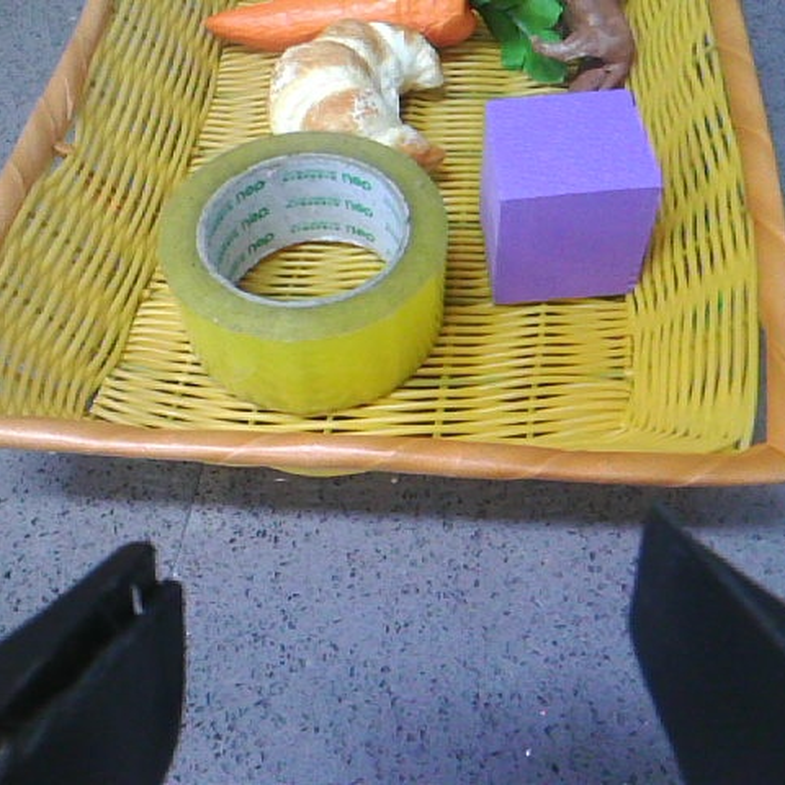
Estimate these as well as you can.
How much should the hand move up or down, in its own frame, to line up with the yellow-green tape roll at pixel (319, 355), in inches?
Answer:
down: 0.9
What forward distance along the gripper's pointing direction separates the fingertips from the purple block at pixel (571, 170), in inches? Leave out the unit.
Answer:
8.4
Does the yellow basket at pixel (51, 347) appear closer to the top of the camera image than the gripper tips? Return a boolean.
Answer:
True
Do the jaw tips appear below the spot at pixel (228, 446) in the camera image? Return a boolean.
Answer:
True
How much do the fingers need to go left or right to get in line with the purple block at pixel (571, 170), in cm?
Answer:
right: 6.5
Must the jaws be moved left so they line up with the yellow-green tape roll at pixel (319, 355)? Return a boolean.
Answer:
True
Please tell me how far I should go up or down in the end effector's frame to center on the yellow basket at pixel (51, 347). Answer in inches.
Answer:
down: 1.1
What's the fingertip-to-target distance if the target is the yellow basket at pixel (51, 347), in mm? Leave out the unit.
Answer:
237
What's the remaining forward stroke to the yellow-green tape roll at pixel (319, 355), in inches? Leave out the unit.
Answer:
6.7
